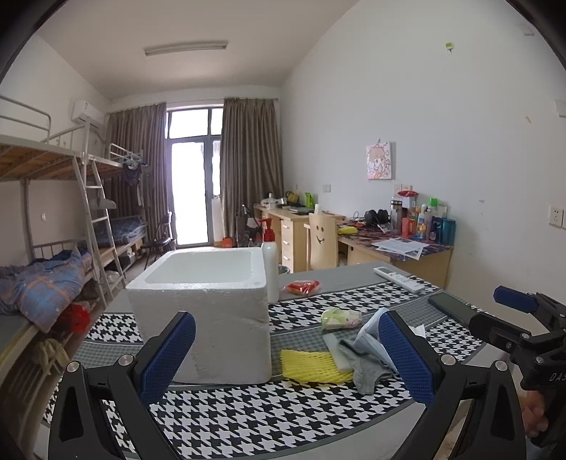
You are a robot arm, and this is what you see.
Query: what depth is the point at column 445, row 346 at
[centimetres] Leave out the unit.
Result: 29
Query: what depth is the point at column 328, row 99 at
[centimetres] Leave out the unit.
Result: 227
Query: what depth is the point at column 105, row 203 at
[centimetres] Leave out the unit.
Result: 158
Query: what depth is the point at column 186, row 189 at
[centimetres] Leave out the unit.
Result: 377
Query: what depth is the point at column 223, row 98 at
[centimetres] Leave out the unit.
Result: 355
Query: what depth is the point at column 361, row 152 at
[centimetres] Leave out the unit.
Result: 186
